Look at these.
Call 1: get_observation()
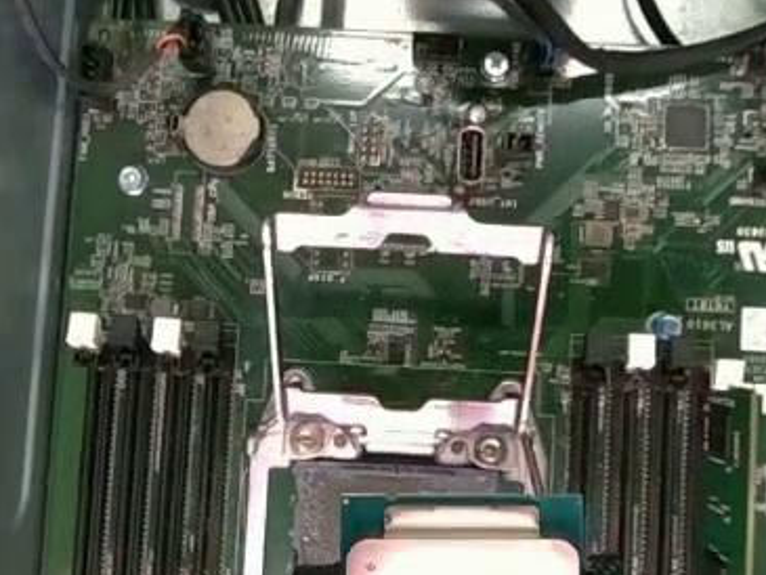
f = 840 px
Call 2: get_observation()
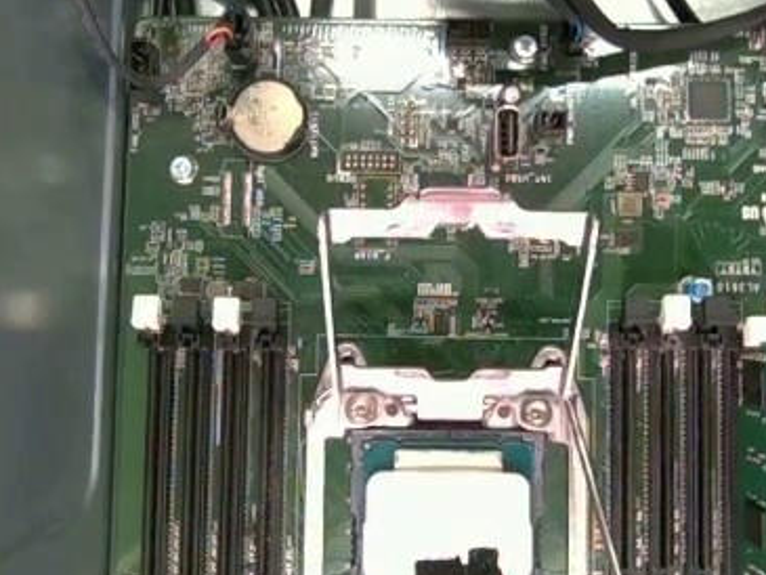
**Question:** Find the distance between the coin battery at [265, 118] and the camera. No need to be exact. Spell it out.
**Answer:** two hundred twenty-seven millimetres

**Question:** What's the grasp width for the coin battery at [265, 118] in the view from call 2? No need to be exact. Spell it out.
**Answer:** twenty-two millimetres

